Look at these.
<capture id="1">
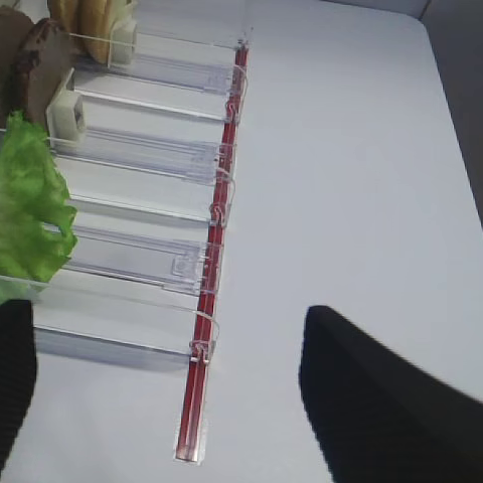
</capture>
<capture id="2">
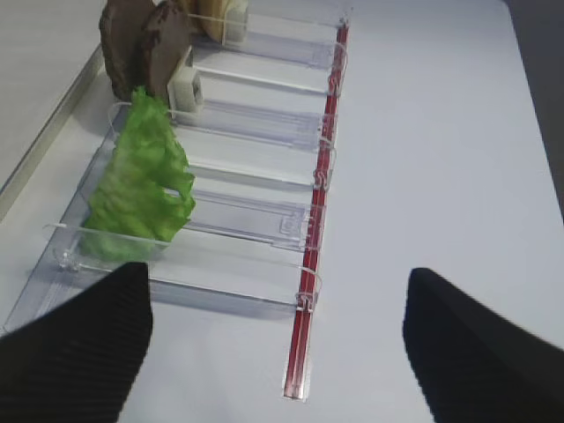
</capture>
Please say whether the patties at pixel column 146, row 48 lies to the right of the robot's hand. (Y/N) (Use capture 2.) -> N.
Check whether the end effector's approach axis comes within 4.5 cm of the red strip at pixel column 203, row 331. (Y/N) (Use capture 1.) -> N.
